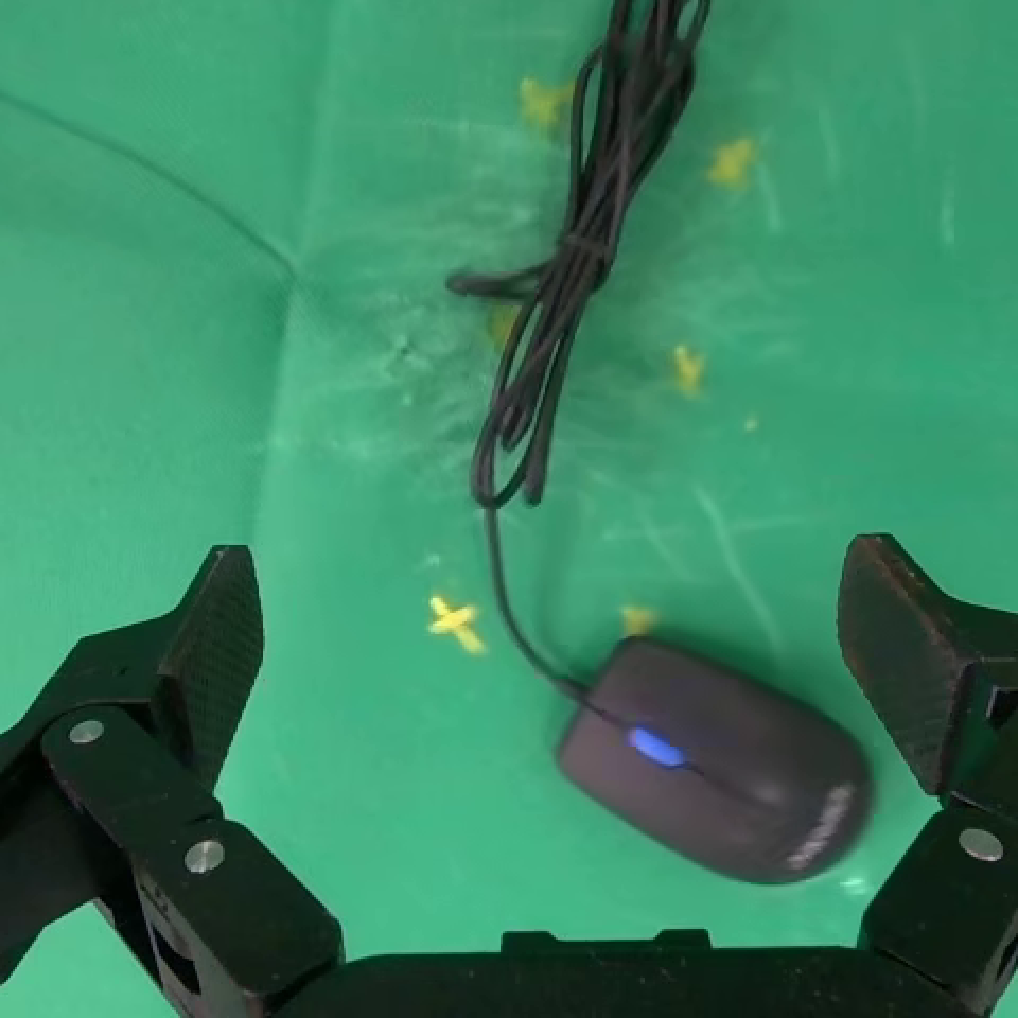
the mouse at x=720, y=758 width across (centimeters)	6.2
